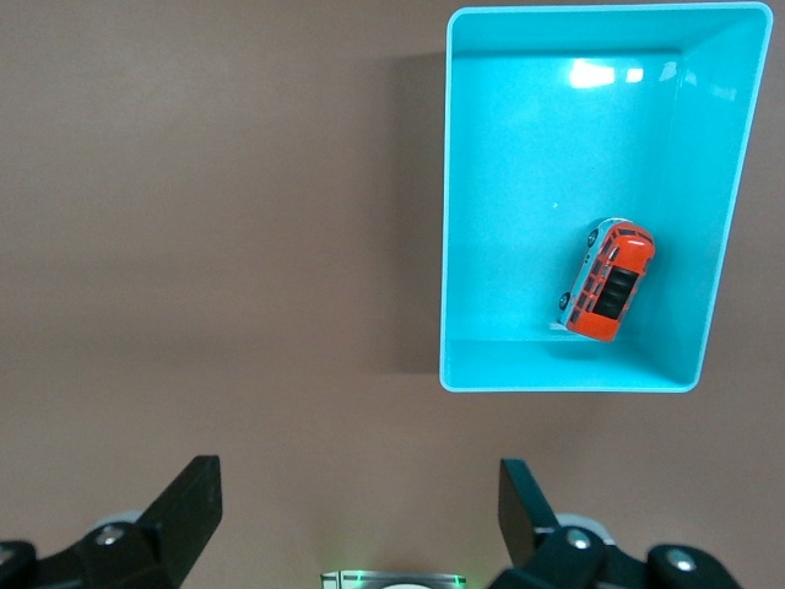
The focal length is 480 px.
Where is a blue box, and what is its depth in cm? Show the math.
Position in the image: (567, 381)
Edge pixels: (444, 193), (735, 200)
Apparent span = sqrt((735 - 444)**2 + (200 - 193)**2) = 291 px
True span ~ 25.0 cm
Distance = focal length * true span / apparent span = 480 * 25.0 / 291 = 41.2 cm
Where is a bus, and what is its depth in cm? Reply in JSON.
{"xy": [608, 281], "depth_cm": 46.0}
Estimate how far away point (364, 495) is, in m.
0.601
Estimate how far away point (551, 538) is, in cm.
10.8
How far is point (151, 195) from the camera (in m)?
0.497
